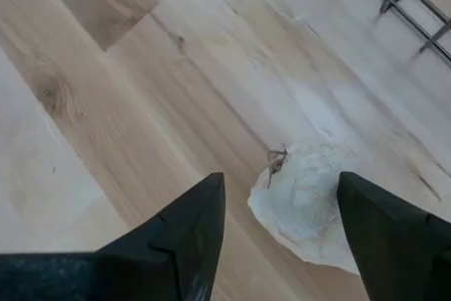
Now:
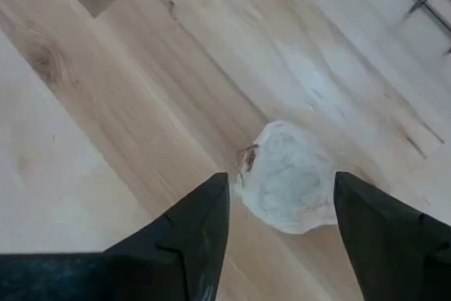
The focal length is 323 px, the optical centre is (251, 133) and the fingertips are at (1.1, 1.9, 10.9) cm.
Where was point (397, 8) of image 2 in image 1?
[407, 48]
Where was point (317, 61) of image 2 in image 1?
[327, 98]
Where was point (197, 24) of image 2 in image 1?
[205, 59]
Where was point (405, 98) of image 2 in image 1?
[417, 138]
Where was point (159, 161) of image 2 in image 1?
[160, 195]
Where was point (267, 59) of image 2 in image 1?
[276, 94]
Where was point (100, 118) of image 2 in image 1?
[103, 151]
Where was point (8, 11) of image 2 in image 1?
[18, 42]
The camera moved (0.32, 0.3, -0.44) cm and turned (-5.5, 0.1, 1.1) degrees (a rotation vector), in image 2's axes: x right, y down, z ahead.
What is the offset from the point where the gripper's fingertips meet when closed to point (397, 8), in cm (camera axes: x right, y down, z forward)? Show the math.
Same point in image 1: (407, 48)
Lens distortion: small
Without the rotation = (407, 48) rotated by (5.5, -0.1, -1.1) degrees = (409, 11)
Disparity in x = 409 - 397 = 12 px
Pixels from centre = 409 - 251 = 158 px
Depth = (focal length × move right - pixels from centre × move ahead) / disparity = (323 × 0.32 - 158 × (-0.44)) / 12 = (103.36 - (-69.52)) / 12 = 172.88 / 12 = 14.4 cm
Right of the camera ≈ 6.6 cm
Down from the camera ≈ -5.6 cm
From the fingertips = (right, down, depth) - fingertips = (6.6, -5.6, 14.4) - (1.1, 1.9, 10.9) = (5.5, -7.5, 3.5) cm
Between the fingers? no
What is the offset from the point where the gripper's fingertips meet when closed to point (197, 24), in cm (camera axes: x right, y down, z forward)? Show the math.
Same point in image 1: (205, 59)
Lens distortion: small
Without the rotation = (205, 59) rotated by (5.5, -0.1, -1.1) degrees = (201, 26)
Disparity in x = 201 - 197 = 4 px, too small to triangulate
Estimated depth ≈ 16.3 cm
Right of the camera = (x - centre x) × depth / focal length = (197 - 251) × 16.3 / 323 = -2.7 cm
Down from the camera = (y - centre y) × depth / focal length = (24 - 133) × 16.3 / 323 = -5.5 cm
From the fingertips = (right, down, depth) - fingertips = (-2.7, -5.5, 16.3) - (1.1, 1.9, 10.9) = (-3.8, -7.4, 5.4) cm
Between the fingers? no
